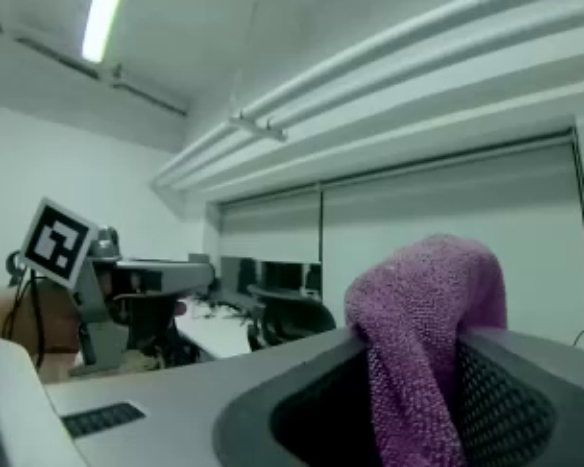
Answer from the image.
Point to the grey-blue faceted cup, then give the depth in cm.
I can't find the grey-blue faceted cup in this picture.
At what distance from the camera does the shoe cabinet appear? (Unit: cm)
The camera can't see the shoe cabinet from here.
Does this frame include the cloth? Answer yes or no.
Yes
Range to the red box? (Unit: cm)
I can't see the red box here.
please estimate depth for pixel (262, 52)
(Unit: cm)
283 cm or so.
